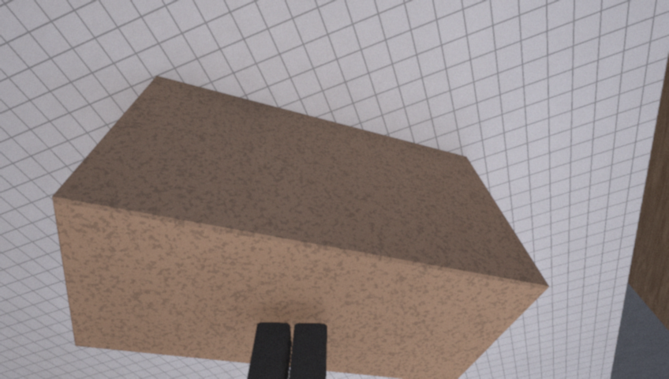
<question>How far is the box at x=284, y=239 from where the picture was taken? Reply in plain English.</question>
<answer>9.8 cm from the camera.</answer>
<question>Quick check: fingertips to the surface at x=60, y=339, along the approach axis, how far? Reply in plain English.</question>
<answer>About 7.1 cm.</answer>
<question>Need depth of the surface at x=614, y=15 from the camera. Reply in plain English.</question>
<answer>It's 14.4 cm away.</answer>
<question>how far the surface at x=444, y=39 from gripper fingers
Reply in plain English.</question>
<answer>It's 12.0 cm.</answer>
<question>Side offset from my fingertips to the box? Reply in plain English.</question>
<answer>Around 0.1 cm left.</answer>
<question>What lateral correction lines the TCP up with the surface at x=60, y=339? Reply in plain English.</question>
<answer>16.8 cm left, roughly.</answer>
